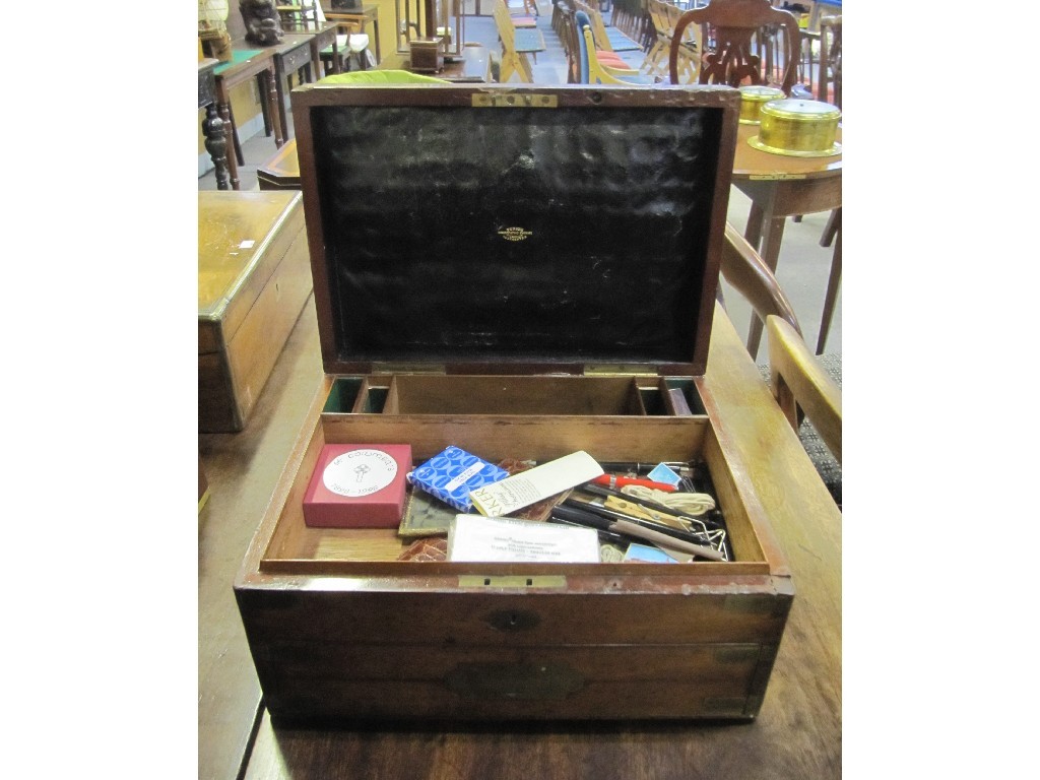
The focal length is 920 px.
<question>What's the camera's distance to the white business card near x=534, y=483?</question>
<answer>75.5 cm</answer>
<question>what depth is pixel x=661, y=330 at</question>
<answer>85.3 cm</answer>
<question>Please estimate how far the open box lid near x=516, y=224 lies from the white paper card near x=519, y=542.</question>
<answer>28.6 cm</answer>
<question>I'd like to know which is nearer the camera: the blue patterned box near x=456, y=476 or pixel x=310, y=627.</question>
<answer>pixel x=310, y=627</answer>
